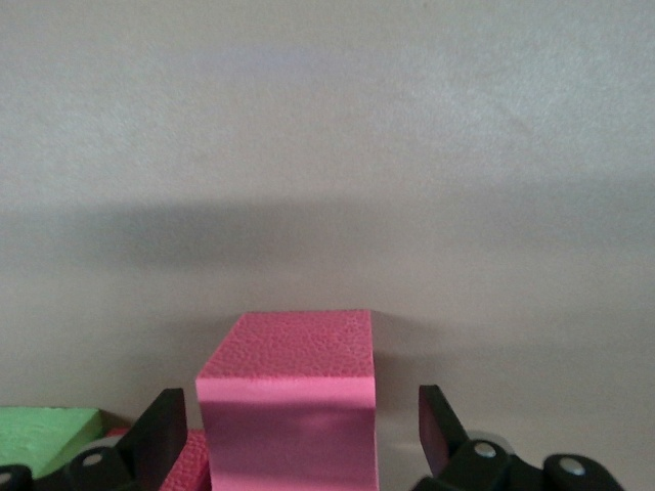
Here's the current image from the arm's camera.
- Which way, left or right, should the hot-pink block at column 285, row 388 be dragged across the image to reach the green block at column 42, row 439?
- left
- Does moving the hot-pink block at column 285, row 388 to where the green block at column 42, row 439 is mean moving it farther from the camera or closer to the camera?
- farther
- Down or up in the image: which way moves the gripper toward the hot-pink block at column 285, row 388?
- up
